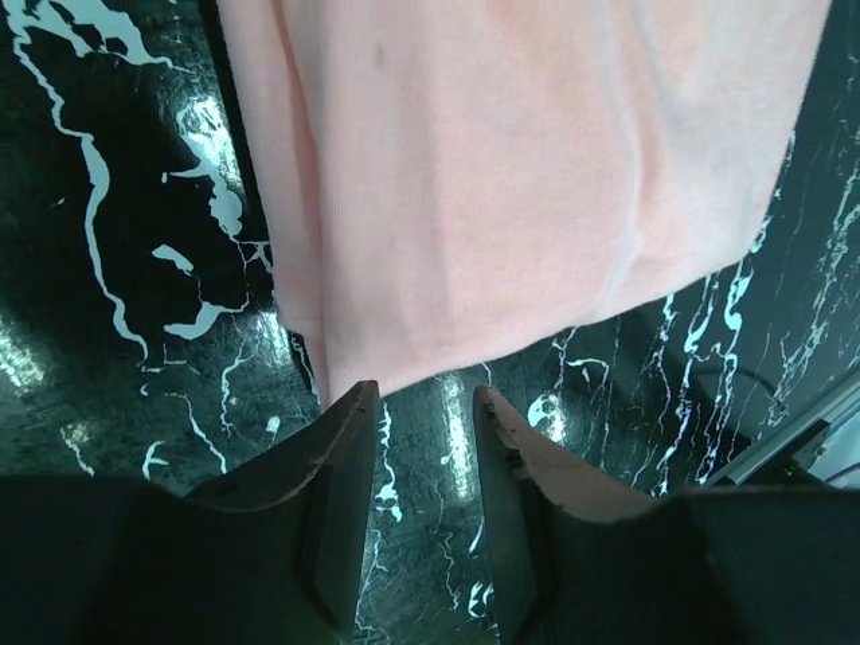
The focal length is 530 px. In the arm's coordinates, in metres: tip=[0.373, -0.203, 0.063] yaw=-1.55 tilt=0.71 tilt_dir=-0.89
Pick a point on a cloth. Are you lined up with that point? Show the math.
Cloth: at (491, 175)
Where the gripper would land, going straight down: (384, 360)
Gap right in the image ≈ 0.034 m
Gap up in the image ≈ 0.056 m
Image right, in the arm's axes = (cos(yaw), sin(yaw)) = (cos(-1.55), sin(-1.55)) = (0.021, -1.000)
Image up, in the arm's axes = (-sin(yaw), cos(yaw)) = (1.000, 0.021)
Move = gap right * image right + gap up * image up = 0.034 * (0.021, -1.000) + 0.056 * (1.000, 0.021) = (0.057, -0.033) m
Target = tip + move = (0.373, -0.203) + (0.057, -0.033) = (0.430, -0.236) m
Length of the move = sqrt(0.057^2 + (-0.033)^2) = 0.066 m
Lined up (within 0.02 m)? 0.066 >= 0.02, so no
